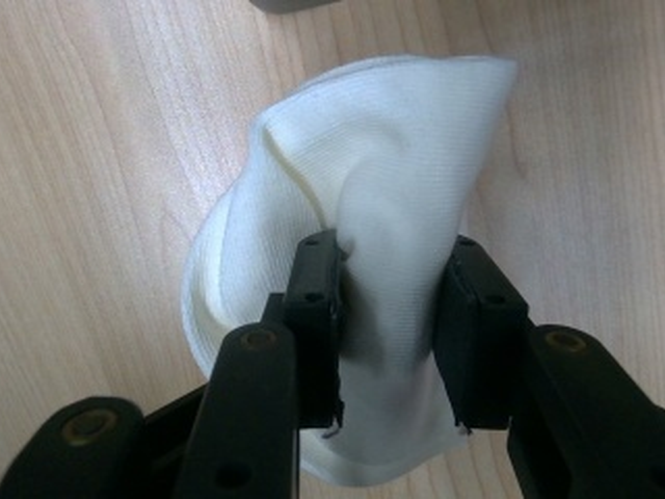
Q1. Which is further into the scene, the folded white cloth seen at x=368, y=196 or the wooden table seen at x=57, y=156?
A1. The wooden table

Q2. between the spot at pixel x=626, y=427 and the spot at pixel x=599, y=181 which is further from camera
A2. The spot at pixel x=599, y=181

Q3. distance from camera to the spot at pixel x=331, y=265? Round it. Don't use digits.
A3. Nine centimetres

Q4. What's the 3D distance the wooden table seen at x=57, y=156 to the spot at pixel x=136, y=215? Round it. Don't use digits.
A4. Three centimetres

